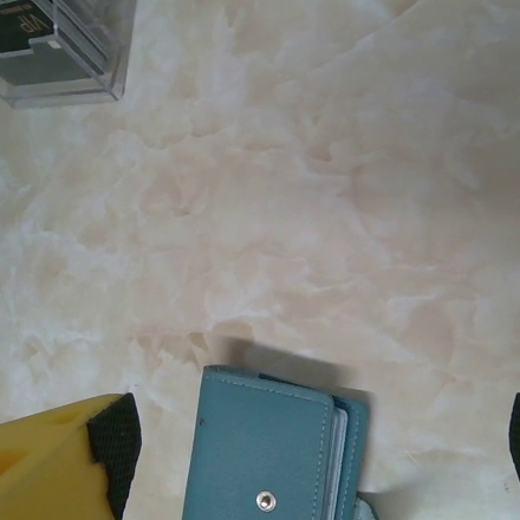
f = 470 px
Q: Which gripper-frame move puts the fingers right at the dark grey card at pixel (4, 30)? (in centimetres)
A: left by 18.3 cm, up by 6.7 cm and forward by 22.2 cm
